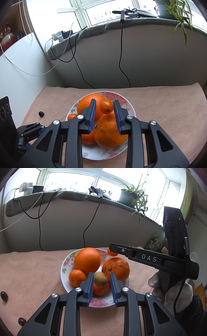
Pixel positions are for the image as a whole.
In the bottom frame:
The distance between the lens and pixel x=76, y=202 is twenty-eight centimetres.
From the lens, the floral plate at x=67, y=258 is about nineteen centimetres away.
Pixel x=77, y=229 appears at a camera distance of thirty-six centimetres.
